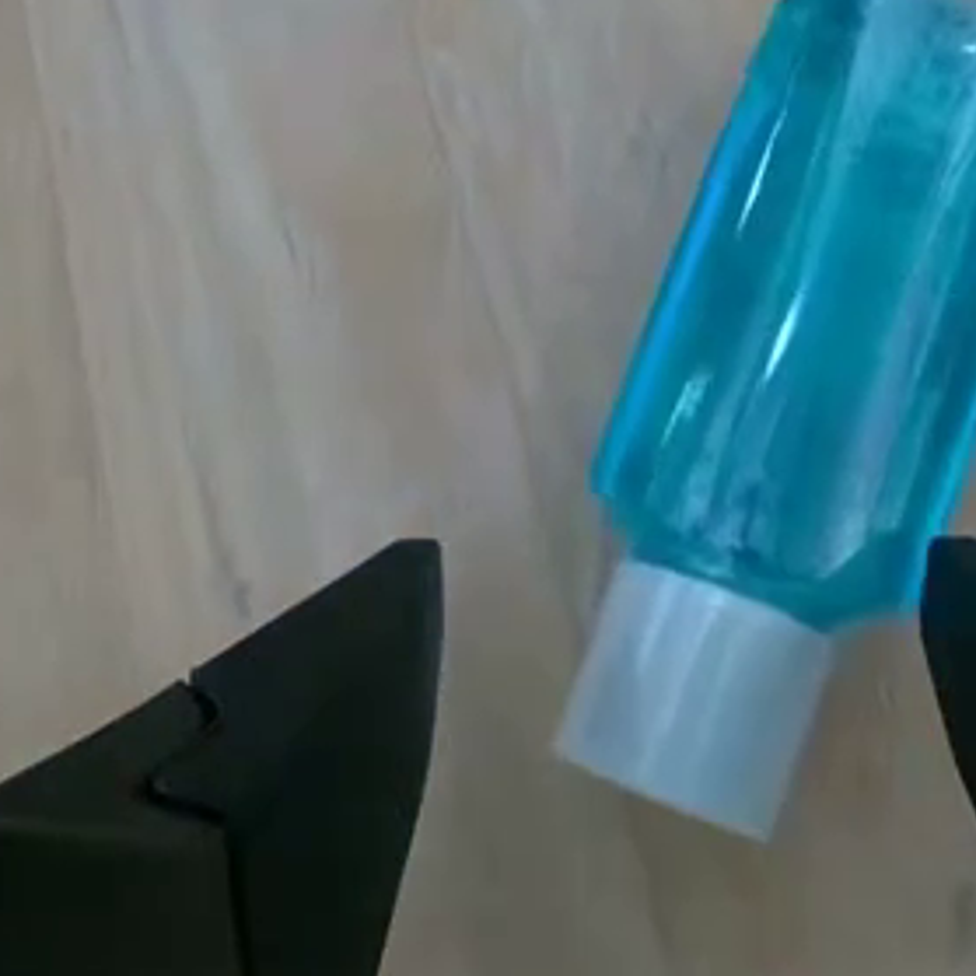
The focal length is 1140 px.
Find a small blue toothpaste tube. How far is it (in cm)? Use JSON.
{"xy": [844, 316], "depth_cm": 11.4}
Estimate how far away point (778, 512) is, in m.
0.11
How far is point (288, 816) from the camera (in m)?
0.07
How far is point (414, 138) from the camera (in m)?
0.14
